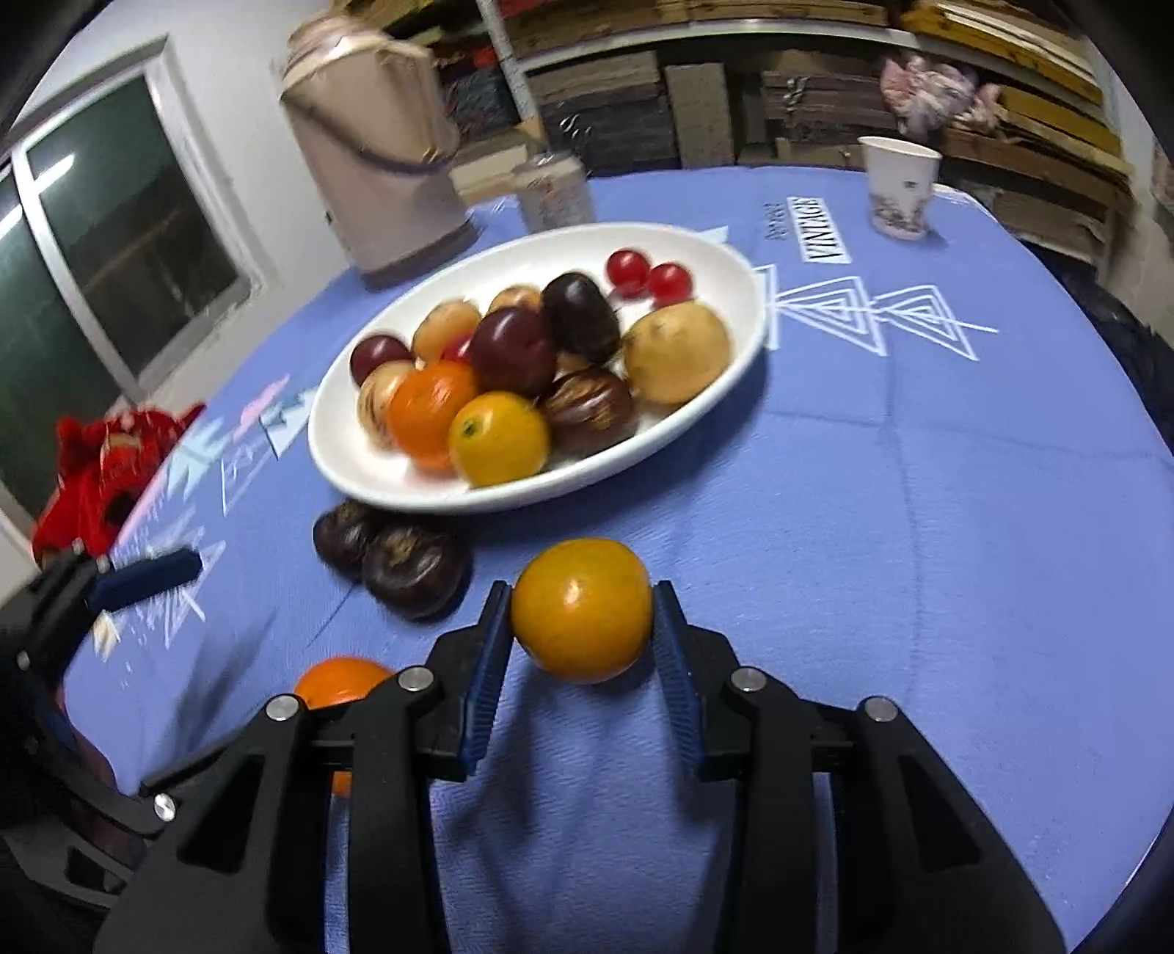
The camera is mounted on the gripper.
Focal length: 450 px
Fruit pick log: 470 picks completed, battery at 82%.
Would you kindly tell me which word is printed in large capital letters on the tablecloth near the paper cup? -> The word "VINTAGE" is printed there.
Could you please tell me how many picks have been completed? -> The log shows that 470 picks have been completed.
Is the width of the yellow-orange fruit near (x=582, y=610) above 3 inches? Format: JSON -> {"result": false}
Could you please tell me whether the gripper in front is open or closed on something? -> The gripper is closed on a round fruit, holding it between its two fingers.
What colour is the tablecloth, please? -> The tablecloth is blue.
